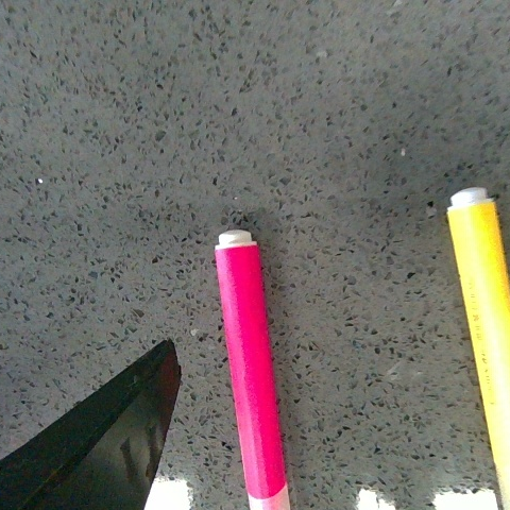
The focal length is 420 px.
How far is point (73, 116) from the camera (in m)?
0.168
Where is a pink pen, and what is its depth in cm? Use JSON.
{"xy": [237, 252], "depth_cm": 14.8}
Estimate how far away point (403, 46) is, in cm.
14.9
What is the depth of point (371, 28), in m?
0.150
